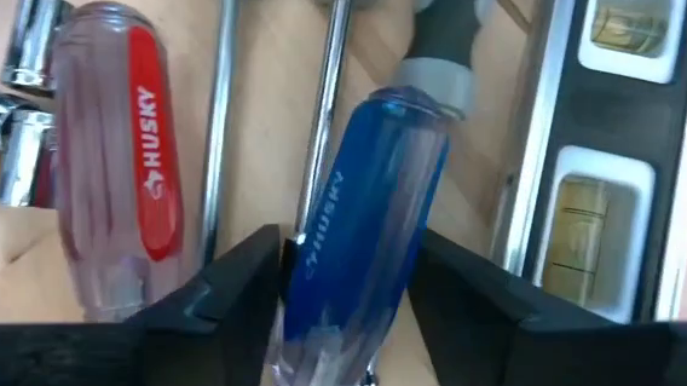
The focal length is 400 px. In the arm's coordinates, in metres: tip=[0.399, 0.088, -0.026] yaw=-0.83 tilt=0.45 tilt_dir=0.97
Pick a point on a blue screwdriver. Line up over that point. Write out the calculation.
Blue screwdriver: pixel (351, 218)
Where the gripper would land: (356, 239)
Gap right in the image ≈ -0.001 m
Gap up in the image ≈ 0.008 m
Image right, in the arm's axes = (cos(yaw), sin(yaw)) = (cos(-0.83), sin(-0.83)) = (0.675, -0.738)
Image up, in the arm's axes = (-sin(yaw), cos(yaw)) = (0.738, 0.675)
Move = gap right × image right + gap up × image up = -0.001 × (0.675, -0.738) + 0.008 × (0.738, 0.675) = (0.005, 0.006) m
Target = tip + move = (0.399, 0.088) + (0.005, 0.006) = (0.404, 0.094) m
Distance to move = √(0.005² + 0.006²) = 0.008 m
Lined up before moving (within 0.02 m)? 0.008 < 0.02, so yes
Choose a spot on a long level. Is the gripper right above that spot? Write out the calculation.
Long level: pixel (605, 140)
Where the gripper would land: (356, 239)
Gap right in the image ≈ 0.052 m
Gap up in the image ≈ 0.023 m
Image right, in the arm's axes = (cos(yaw), sin(yaw)) = (cos(-0.83), sin(-0.83)) = (0.675, -0.738)
Image up, in the arm's axes = (-sin(yaw), cos(yaw)) = (0.738, 0.675)
Move = gap right × image right + gap up × image up = 0.052 × (0.675, -0.738) + 0.023 × (0.738, 0.675) = (0.052, -0.023) m
Target = tip + move = (0.399, 0.088) + (0.052, -0.023) = (0.451, 0.065) m
Distance to move = √(0.052² + (-0.023)²) = 0.057 m
Lined up (within 0.02 m)? 0.057 ≥ 0.02, so no
